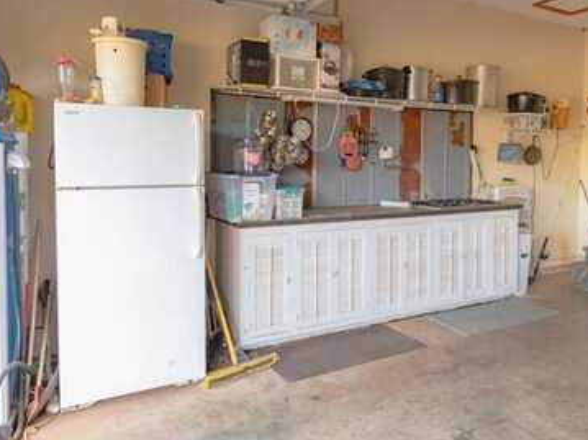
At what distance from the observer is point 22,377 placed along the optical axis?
8.90 ft

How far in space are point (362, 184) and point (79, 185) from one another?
2.63 m

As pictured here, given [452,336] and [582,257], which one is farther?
[582,257]

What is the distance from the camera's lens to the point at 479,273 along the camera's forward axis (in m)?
4.44

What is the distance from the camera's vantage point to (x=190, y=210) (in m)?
2.85

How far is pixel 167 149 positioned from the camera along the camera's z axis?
274 cm

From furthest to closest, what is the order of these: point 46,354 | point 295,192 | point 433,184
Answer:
1. point 433,184
2. point 295,192
3. point 46,354

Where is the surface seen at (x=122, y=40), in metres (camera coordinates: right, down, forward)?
(-0.96, -1.02, 2.68)

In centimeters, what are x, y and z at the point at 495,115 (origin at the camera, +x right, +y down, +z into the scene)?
(231, -121, 526)

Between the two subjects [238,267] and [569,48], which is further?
[569,48]

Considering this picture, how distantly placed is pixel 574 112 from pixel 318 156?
3.81m

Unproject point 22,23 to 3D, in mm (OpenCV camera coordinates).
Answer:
(-1801, -1317, 3209)

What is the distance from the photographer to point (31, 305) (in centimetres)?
299

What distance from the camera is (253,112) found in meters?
3.93

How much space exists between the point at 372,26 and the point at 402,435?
3542 millimetres

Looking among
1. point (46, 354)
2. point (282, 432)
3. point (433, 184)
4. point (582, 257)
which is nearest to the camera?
point (282, 432)

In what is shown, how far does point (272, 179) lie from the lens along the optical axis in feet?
11.1

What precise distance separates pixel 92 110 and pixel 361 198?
2.63 metres

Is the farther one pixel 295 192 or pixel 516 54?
pixel 516 54

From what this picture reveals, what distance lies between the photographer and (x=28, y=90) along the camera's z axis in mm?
3275

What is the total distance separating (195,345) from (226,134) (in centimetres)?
170

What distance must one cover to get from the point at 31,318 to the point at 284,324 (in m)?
1.59

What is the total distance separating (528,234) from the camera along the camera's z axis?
4.81m
